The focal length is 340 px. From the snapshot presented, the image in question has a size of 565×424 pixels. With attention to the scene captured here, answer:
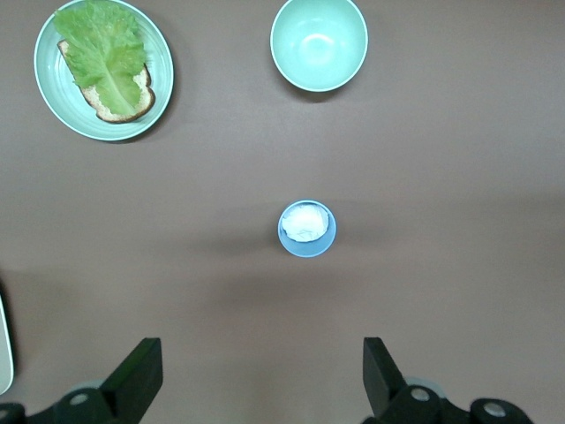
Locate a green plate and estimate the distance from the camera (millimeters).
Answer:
[62,110], 511 millimeters

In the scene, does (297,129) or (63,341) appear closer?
(297,129)

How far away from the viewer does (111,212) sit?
0.56 meters

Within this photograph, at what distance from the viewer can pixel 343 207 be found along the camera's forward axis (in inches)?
22.24

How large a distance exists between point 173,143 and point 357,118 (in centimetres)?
29.5

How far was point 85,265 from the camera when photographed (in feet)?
1.87

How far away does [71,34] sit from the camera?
18.80 inches

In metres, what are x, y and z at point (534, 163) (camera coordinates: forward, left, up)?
(0.559, -0.411, 0.086)

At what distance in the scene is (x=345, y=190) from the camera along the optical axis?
560 mm

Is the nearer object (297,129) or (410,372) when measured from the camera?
(297,129)

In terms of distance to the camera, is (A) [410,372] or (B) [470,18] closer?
(B) [470,18]

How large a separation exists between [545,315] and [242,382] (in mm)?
555

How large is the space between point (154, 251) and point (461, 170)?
0.52 m

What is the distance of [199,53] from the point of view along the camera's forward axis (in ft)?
1.71

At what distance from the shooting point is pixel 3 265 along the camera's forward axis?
56.8 centimetres

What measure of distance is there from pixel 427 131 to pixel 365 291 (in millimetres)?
284

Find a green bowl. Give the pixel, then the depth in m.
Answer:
[319, 42], 0.511 m

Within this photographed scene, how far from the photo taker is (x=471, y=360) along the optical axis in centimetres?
61.7

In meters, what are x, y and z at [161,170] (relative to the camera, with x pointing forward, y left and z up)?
(0.548, 0.199, 0.073)
